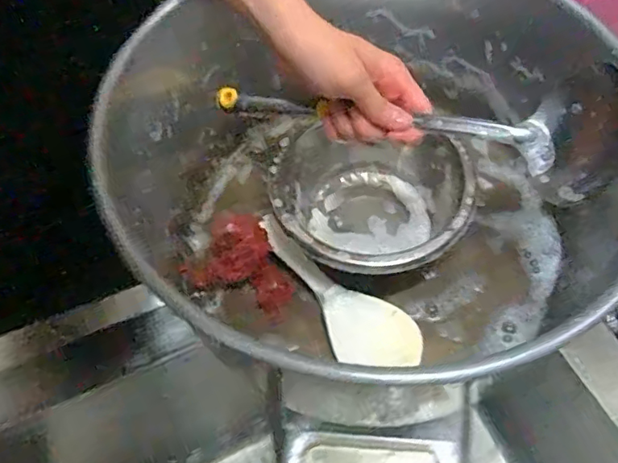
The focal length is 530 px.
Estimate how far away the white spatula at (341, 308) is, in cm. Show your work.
Opposite edges: (260, 223), (423, 343)
True size ≈ 17.3 cm
Size in the image = √((423 - 260)² + (343 - 223)²) = 202 px
Depth = focal length × true size / size in the image = 530 × 17.3 / 202 = 45.4 cm
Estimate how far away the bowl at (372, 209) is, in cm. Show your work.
Opposite edges: (269, 198), (476, 198)
True size ≈ 18.8 cm
Size in the image = 476 - 269 = 207 px
Depth = focal length × true size / size in the image = 530 × 18.8 / 207 = 48.1 cm
